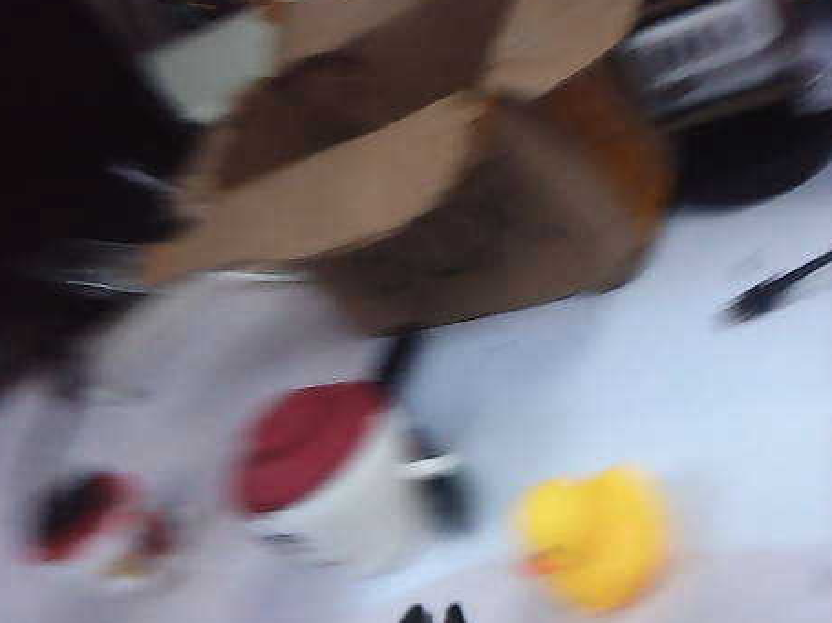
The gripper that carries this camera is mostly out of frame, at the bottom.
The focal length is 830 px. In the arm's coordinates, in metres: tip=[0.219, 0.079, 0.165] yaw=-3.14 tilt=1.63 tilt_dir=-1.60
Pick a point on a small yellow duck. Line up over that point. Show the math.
Small yellow duck: at (598, 539)
Spot straight below the gripper: below the image
Offset right in the image ~ -0.023 m
Offset up in the image ~ 0.130 m
Image right, in the arm's axes = (cos(yaw), sin(yaw)) = (cos(-3.14), sin(-3.14)) = (-1.000, -0.002)
Image up, in the arm's axes = (-sin(yaw), cos(yaw)) = (0.002, -1.000)
Move = offset right * image right + offset up * image up = -0.023 * (-1.000, -0.002) + 0.130 * (0.002, -1.000) = (0.023, -0.130) m
New position = tip + move = (0.219, 0.079) + (0.023, -0.130) = (0.242, -0.051) m
Length of the move = sqrt(0.023**2 + (-0.130)**2) = 0.132 m
Lined up before moving (within 0.02 m)? 0.132 >= 0.02, so no
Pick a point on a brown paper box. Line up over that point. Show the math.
Brown paper box: at (456, 178)
Spot straight below the gripper: below the image
Offset right in the image ~ -0.033 m
Offset up in the image ~ 0.239 m
Image right, in the arm's axes = (cos(yaw), sin(yaw)) = (cos(-3.14), sin(-3.14)) = (-1.000, -0.002)
Image up, in the arm's axes = (-sin(yaw), cos(yaw)) = (0.002, -1.000)
Move = offset right * image right + offset up * image up = -0.033 * (-1.000, -0.002) + 0.239 * (0.002, -1.000) = (0.033, -0.239) m
New position = tip + move = (0.219, 0.079) + (0.033, -0.239) = (0.252, -0.160) m
Length of the move = sqrt(0.033**2 + (-0.239)**2) = 0.241 m
Lined up before moving (within 0.02 m)? 0.241 >= 0.02, so no
